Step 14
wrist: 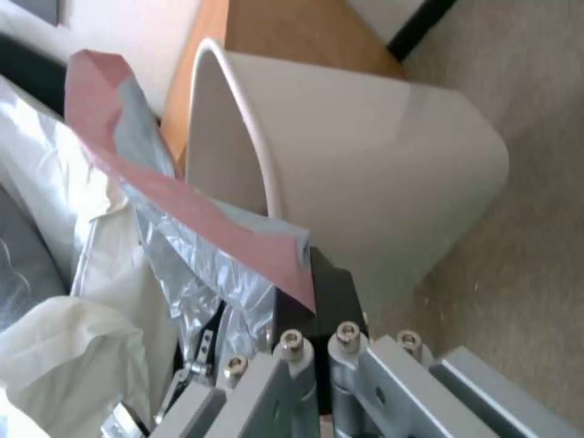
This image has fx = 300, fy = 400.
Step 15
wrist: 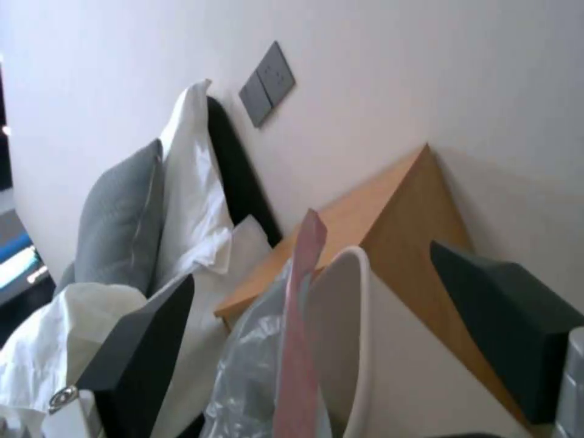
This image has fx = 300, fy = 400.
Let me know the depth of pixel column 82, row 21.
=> roughly 1180 millimetres
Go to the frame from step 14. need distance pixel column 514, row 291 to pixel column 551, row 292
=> roughly 43 millimetres
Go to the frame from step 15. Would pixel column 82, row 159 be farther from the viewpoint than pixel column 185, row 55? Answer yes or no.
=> yes
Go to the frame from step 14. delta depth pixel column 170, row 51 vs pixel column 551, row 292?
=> roughly 281 millimetres
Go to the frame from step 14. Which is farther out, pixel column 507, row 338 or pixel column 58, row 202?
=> pixel column 58, row 202
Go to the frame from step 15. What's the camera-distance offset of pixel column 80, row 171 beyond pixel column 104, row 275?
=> roughly 1146 millimetres
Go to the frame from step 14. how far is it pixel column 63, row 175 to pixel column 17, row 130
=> roughly 106 millimetres
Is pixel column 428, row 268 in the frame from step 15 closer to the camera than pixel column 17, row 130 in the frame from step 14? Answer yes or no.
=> yes
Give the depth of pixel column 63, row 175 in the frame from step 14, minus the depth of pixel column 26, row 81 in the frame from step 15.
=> -1140 millimetres
